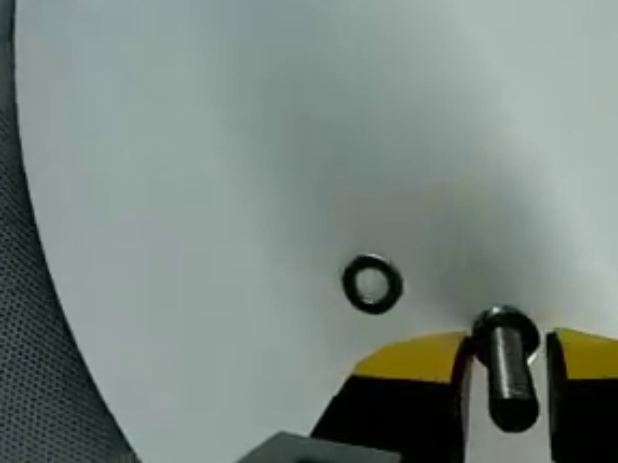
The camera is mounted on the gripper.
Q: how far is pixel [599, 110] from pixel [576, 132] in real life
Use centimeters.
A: Around 1.1 cm, point to point.
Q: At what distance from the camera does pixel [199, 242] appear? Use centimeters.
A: It's about 17.0 cm away.
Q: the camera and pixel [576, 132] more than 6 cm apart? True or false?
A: true
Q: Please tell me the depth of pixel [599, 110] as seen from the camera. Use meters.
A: Maybe 0.115 m.
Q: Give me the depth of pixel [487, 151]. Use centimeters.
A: The depth is 12.9 cm.
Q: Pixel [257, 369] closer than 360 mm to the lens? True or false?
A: true
